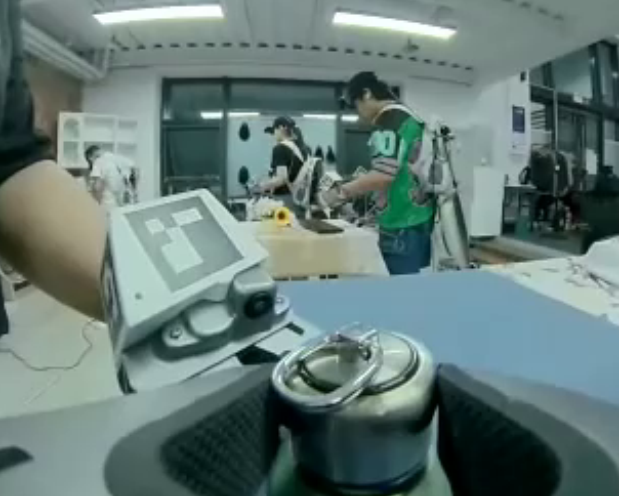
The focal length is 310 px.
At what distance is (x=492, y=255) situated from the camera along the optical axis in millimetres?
3439

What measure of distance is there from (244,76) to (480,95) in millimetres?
3582

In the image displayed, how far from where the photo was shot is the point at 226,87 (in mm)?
4043

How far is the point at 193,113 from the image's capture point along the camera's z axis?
161.28 inches

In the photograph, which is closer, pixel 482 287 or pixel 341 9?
pixel 482 287

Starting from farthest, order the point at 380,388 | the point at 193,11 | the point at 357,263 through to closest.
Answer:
the point at 193,11 → the point at 357,263 → the point at 380,388

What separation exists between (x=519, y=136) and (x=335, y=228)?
448.1cm

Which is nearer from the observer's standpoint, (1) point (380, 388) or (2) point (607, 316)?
(1) point (380, 388)

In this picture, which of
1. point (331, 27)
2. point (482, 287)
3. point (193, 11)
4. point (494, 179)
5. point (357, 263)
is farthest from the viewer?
point (494, 179)

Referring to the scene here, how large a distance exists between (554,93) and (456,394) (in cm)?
596.0

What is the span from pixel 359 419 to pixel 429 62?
4875mm

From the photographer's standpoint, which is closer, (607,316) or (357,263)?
(607,316)

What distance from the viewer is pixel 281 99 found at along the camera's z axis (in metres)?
4.155

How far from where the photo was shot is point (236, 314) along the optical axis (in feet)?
0.553

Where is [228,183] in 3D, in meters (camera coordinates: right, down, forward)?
(-1.176, -0.911, 4.368)

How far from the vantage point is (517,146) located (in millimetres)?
4136

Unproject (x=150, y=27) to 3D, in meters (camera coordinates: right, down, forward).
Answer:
(-1.943, -2.486, 2.945)

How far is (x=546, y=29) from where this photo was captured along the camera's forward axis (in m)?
2.123

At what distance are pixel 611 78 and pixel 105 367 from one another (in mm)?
7749

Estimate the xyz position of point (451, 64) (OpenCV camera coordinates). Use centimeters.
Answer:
(203.1, -268.7, 372.3)

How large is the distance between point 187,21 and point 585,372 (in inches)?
161.59

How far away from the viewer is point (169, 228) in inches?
6.52

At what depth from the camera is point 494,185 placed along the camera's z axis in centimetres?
386.6
